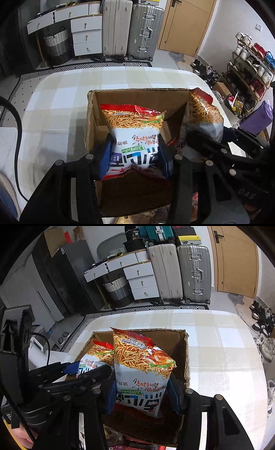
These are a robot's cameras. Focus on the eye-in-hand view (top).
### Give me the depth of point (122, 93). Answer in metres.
0.164 m

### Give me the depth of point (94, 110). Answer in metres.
0.172 m

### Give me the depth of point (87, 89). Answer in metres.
0.296 m

